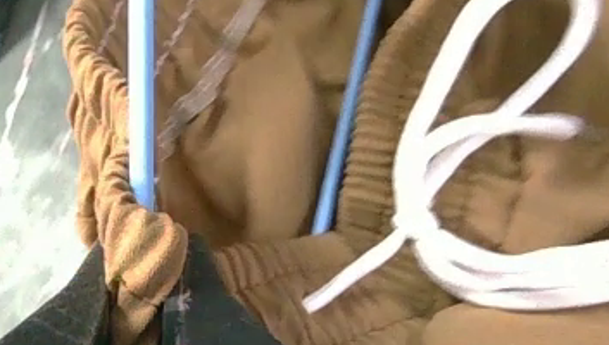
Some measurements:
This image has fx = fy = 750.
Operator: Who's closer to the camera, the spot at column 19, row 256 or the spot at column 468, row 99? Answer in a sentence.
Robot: Looking at the spot at column 19, row 256 and the spot at column 468, row 99, what sits nearer the lens is the spot at column 468, row 99.
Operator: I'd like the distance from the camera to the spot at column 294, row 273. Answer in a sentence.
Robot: The distance from the camera to the spot at column 294, row 273 is 7.4 in.
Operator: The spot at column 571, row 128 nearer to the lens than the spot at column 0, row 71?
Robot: yes
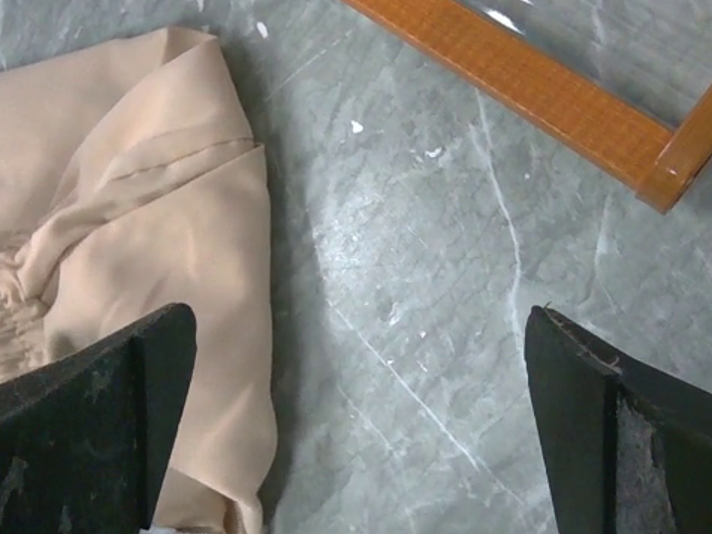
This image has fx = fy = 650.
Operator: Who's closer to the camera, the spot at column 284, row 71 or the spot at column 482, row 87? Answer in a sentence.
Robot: Looking at the spot at column 284, row 71 and the spot at column 482, row 87, what sits nearer the lens is the spot at column 482, row 87.
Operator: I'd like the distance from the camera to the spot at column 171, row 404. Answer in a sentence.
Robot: The distance from the camera to the spot at column 171, row 404 is 5.4 in.
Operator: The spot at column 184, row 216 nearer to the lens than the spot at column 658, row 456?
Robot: no
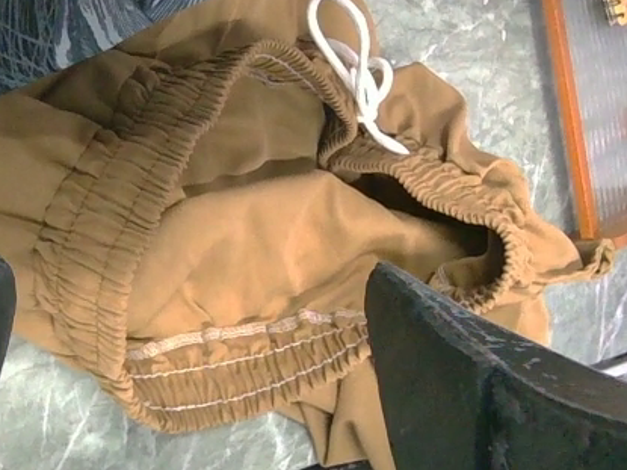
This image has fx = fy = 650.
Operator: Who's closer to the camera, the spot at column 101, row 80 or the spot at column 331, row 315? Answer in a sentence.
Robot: Looking at the spot at column 101, row 80 and the spot at column 331, row 315, what sits nearer the lens is the spot at column 101, row 80.
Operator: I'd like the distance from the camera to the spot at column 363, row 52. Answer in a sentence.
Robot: The distance from the camera to the spot at column 363, row 52 is 12.6 in.
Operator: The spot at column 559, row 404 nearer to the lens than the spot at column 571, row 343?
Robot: yes
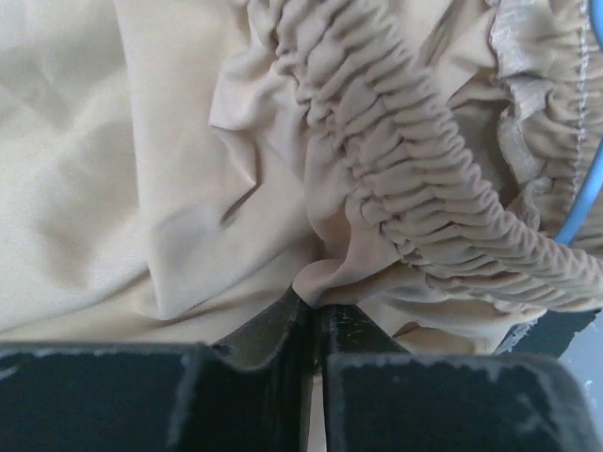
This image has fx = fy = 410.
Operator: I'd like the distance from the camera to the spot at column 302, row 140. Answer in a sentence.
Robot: The distance from the camera to the spot at column 302, row 140 is 4.9 in.
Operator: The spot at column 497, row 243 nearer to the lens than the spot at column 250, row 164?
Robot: yes
